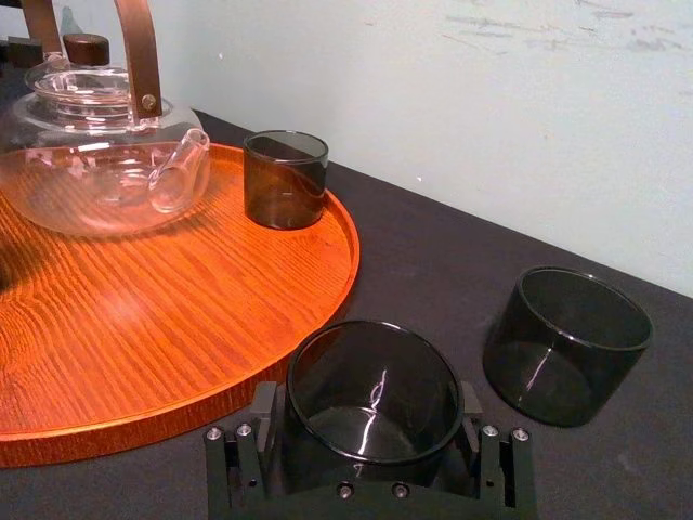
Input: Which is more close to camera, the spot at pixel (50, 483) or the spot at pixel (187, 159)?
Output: The spot at pixel (50, 483) sits closer.
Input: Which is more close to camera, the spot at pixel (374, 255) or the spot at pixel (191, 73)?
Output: The spot at pixel (374, 255) sits closer.
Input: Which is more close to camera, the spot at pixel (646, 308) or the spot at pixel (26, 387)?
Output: The spot at pixel (26, 387) sits closer.
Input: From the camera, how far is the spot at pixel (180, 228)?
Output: Estimated at 32.5 centimetres.
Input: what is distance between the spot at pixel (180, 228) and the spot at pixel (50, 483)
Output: Looks like 19.6 centimetres.
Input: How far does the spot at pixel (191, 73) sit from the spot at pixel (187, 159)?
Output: They're about 37.5 centimetres apart.
